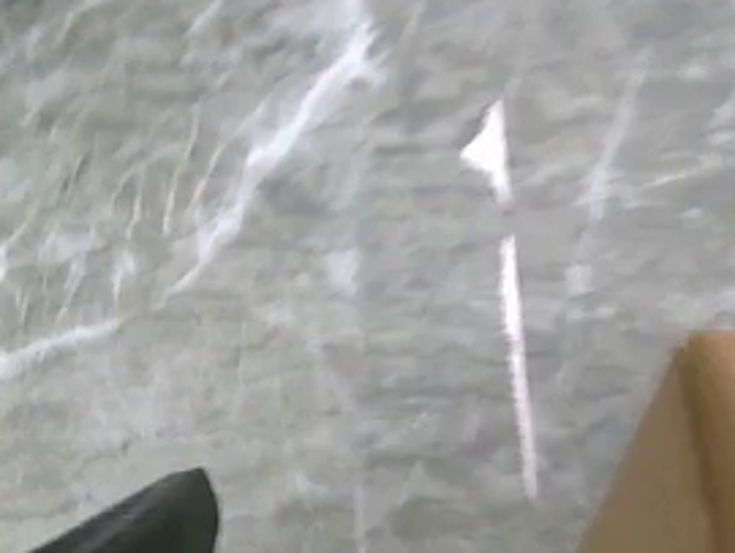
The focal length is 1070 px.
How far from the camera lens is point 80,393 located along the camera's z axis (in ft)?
0.713

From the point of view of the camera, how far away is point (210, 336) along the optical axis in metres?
0.226

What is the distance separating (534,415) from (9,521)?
10.6 centimetres

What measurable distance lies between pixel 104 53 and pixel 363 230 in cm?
7.3

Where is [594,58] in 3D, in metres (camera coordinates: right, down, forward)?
(0.059, -0.056, 0.276)

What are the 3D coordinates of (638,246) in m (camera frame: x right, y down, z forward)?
(0.065, -0.007, 0.250)

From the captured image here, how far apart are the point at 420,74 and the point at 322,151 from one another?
34 mm

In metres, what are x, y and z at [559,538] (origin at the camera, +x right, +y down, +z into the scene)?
(0.039, 0.054, 0.214)

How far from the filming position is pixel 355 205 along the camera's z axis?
9.69 inches

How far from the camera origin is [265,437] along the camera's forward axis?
0.217 meters

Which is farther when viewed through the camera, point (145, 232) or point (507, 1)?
point (507, 1)

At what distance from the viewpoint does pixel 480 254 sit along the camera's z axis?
0.799 ft

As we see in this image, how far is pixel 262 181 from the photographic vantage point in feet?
0.807

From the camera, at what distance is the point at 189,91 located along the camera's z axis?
0.255m

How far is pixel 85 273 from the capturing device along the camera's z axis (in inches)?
9.06

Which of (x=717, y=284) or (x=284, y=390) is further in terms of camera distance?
(x=717, y=284)

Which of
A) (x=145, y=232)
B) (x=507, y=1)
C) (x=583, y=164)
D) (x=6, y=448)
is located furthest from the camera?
(x=507, y=1)

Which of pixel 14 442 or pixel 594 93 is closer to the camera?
pixel 14 442

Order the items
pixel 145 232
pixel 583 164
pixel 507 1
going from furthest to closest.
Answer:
pixel 507 1
pixel 583 164
pixel 145 232

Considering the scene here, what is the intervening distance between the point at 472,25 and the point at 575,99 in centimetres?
3.2

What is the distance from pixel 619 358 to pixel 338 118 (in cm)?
8.6

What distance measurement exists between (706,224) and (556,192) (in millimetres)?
38

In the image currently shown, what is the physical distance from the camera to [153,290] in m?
0.230
